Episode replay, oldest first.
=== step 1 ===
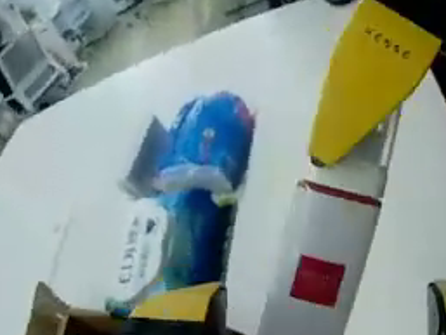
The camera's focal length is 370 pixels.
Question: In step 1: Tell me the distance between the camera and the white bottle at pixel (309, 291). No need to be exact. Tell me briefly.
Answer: The depth is 108 mm.

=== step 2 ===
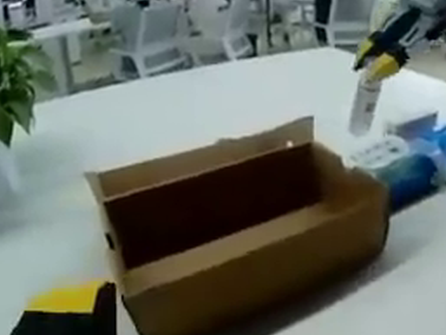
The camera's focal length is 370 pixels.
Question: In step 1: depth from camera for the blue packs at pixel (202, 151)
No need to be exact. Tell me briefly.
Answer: About 418 mm from the camera.

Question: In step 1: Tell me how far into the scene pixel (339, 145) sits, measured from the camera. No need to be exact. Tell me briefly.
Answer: It's roughly 101 mm from the lens.

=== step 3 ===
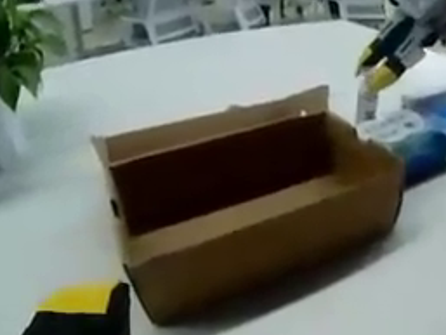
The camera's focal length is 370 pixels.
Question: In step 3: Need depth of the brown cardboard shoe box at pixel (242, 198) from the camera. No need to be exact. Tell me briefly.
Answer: Roughly 469 mm from the viewpoint.

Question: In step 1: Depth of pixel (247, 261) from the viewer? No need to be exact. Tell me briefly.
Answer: The camera is 356 mm from pixel (247, 261).

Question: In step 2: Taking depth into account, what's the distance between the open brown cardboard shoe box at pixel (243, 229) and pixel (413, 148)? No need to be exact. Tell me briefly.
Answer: approx 272 mm

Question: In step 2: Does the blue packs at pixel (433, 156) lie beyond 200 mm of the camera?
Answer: yes

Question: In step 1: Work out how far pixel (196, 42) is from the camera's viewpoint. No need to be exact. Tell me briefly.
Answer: Looks like 791 mm.

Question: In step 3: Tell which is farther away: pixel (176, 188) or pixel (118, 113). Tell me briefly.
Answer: My answer is pixel (118, 113).

